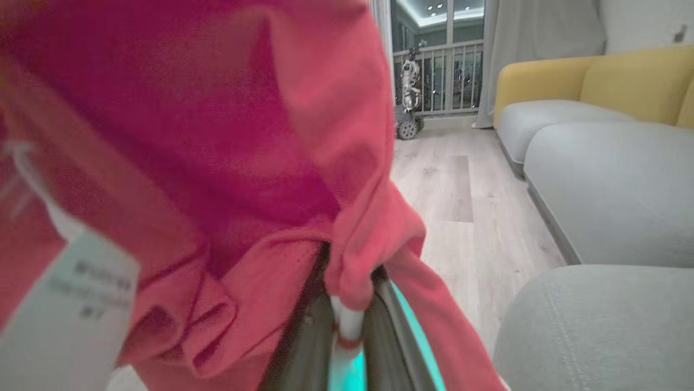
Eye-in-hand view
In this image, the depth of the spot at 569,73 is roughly 2.07 m.
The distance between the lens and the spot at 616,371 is 0.25 m.
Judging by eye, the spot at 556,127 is 1.24 m from the camera.
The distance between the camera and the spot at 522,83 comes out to 2.25 m.
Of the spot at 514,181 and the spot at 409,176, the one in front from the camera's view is the spot at 514,181.
